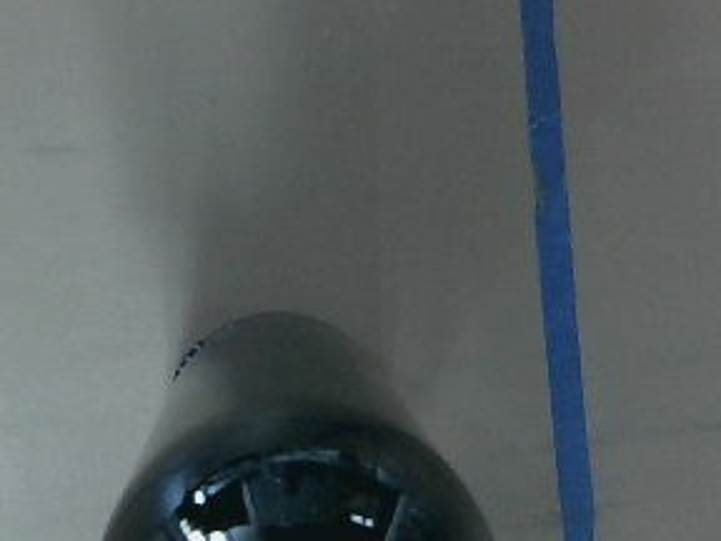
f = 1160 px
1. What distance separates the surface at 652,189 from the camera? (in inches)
~14.0 in
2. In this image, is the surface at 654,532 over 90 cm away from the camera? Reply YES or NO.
NO
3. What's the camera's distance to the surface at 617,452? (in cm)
~36.2 cm
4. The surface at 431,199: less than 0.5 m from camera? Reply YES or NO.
YES
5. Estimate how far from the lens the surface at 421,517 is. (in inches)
~7.9 in
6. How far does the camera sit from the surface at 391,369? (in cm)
~35.2 cm
